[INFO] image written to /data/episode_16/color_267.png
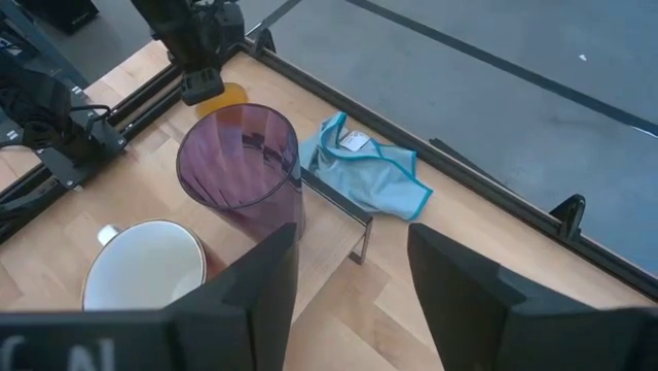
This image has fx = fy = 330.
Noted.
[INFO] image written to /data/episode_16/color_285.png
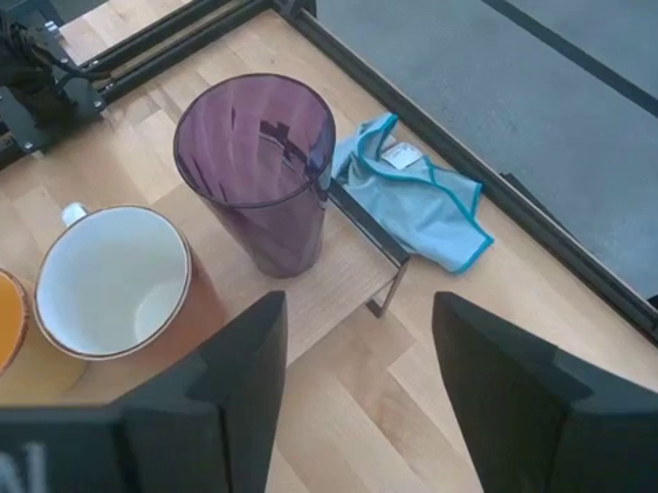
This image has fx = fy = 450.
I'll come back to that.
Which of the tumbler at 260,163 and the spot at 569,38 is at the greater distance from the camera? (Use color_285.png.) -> the spot at 569,38
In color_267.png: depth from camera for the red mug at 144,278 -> 24.8 cm
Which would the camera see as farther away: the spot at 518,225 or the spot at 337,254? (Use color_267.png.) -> the spot at 518,225
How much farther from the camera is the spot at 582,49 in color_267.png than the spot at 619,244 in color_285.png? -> 34.4 cm
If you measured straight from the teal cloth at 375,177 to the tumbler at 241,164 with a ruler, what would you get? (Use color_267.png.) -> 27.4 cm
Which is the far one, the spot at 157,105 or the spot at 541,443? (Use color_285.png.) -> the spot at 157,105
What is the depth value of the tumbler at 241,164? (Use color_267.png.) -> 32.0 cm
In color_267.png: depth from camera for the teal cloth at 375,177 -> 54.2 cm
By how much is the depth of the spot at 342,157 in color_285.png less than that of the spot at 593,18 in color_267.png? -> 131.8 cm
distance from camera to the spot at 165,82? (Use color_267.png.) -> 67.7 cm
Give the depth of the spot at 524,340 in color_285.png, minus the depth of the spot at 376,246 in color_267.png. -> -43.3 cm
